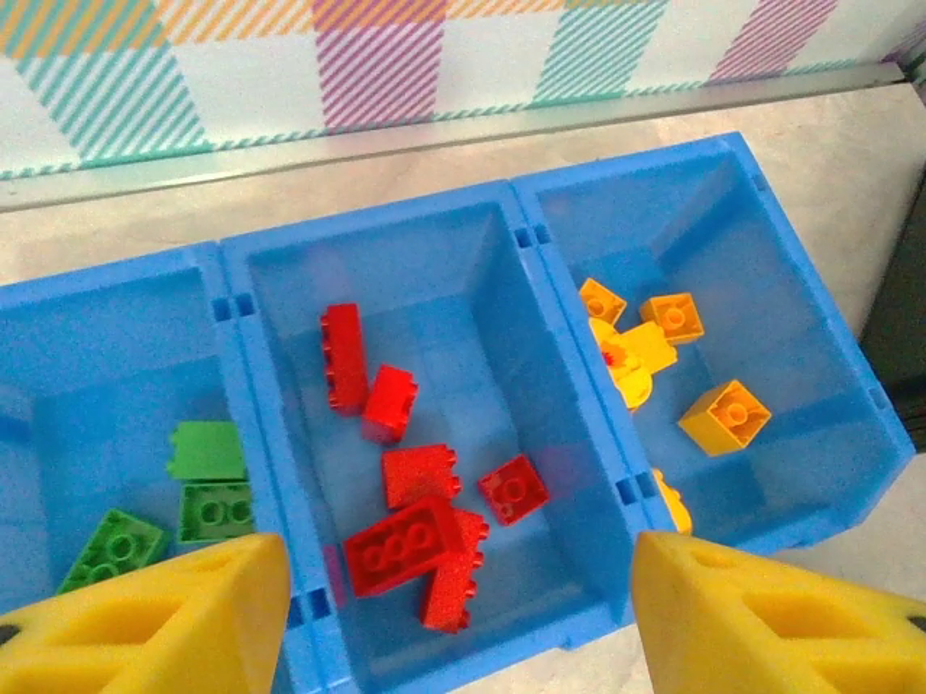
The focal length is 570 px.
1. how far forward along the approach axis is the blue bin at (686, 217) relative to the finger tips
Measure in millimetres. Digits only.
320
2. how far is the red lego at (512, 490) in front of gripper along the direction its pointing
Measure in millimetres. Digits only.
203
3. Looking at the image, is the blue bin at (686, 217) situated on the gripper's left or right?
right
4. Determine if the end effector, advanced 83 mm along its pointing direction, would still be short of the green lego at (207, 447). Reply YES or NO.
YES
5. Tell me which way, left or right, the TCP should go for the green lego at (207, 447).
left
6. The red lego at (512, 490) - right of the hand or not? Reply YES or NO.
YES
